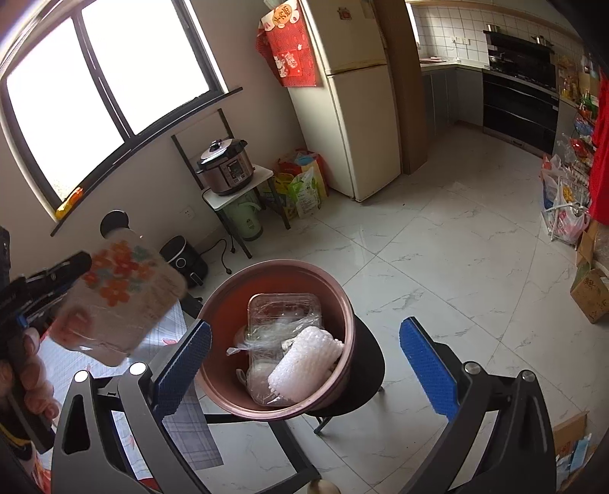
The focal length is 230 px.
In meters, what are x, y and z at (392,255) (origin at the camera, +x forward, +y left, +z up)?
(1.178, -0.470, -0.013)

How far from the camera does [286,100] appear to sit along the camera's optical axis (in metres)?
1.412

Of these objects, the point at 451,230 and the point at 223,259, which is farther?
the point at 223,259

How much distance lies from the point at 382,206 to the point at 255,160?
93.2 cm

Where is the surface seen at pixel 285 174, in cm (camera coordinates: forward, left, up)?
(150.7, 11.7, 52.3)

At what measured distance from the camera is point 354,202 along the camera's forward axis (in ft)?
5.060

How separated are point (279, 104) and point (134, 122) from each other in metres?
1.011

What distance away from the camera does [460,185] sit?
4.496 ft

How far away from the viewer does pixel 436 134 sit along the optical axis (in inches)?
73.02

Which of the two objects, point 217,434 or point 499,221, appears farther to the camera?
point 499,221

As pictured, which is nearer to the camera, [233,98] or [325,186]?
[233,98]

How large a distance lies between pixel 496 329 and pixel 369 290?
2.182 feet

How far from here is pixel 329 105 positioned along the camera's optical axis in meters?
1.077

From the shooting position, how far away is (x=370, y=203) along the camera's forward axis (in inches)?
58.66

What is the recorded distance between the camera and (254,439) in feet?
2.371

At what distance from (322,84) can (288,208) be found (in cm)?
82.2

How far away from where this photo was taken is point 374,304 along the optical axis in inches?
40.28

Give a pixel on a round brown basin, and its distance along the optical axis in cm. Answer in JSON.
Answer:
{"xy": [344, 304], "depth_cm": 31.0}
